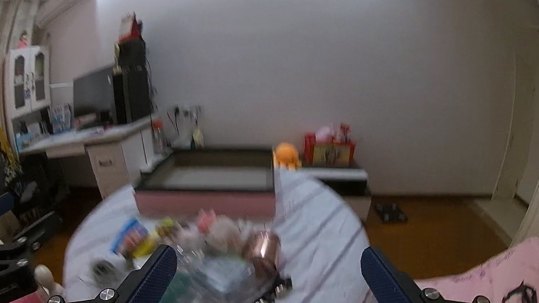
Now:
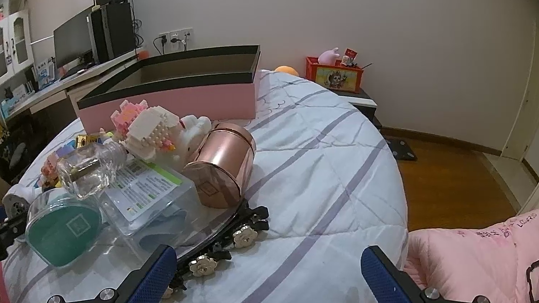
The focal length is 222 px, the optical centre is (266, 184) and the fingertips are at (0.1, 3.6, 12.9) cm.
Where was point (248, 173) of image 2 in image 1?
[278, 258]
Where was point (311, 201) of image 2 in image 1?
[313, 272]
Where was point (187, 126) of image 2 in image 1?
[241, 230]
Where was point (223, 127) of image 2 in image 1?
[261, 230]
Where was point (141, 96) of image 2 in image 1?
[194, 195]
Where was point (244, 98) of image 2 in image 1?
[269, 205]
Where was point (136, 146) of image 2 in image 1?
[216, 242]
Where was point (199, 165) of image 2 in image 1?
[253, 258]
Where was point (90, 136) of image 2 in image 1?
[165, 224]
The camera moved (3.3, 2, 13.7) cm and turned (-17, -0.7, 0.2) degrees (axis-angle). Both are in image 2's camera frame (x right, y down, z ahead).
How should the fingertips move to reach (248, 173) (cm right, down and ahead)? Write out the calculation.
In image 1: (278, 258)
Lens distortion: small
Corrected for the turn = (278, 258) rotated by (17, 0.7, -0.2) degrees = (280, 190)
Parallax in x = 280 - 248 = 32 px
Pixels from centre = 280 - 266 = 14 px
Depth = (focal length * move right - pixels from centre * move ahead) / parallax = (222 * 3.3 - 14 * 13.7) / 32 = (732.6 - 191.8) / 32 = 540.8 / 32 = 16.9 cm
Right of the camera = (x - centre x) * depth / focal length = (248 - 266) * 16.9 / 222 = -1.4 cm
Down from the camera = (y - centre y) * depth / focal length = (173 - 184) * 16.9 / 222 = -0.8 cm
Offset = (right, down, depth) - fingertips = (-1.4, -0.8, 16.9) - (0.1, 3.6, 12.9) = (-1.5, -4.4, 4.0) cm
Between the fingers? no
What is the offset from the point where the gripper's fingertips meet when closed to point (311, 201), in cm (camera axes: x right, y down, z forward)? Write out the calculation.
In image 1: (313, 272)
Lens distortion: small
Corrected for the turn = (313, 272) rotated by (17, 0.7, -0.2) degrees = (313, 202)
Parallax in x = 313 - 311 = 2 px, too small to triangulate
Estimated depth ≈ 15.7 cm
Right of the camera = (x - centre x) * depth / focal length = (311 - 266) * 15.7 / 222 = 3.2 cm
Down from the camera = (y - centre y) * depth / focal length = (201 - 184) * 15.7 / 222 = 1.2 cm
Offset = (right, down, depth) - fingertips = (3.2, 1.2, 15.7) - (0.1, 3.6, 12.9) = (3.1, -2.4, 2.8) cm
Between the fingers? no
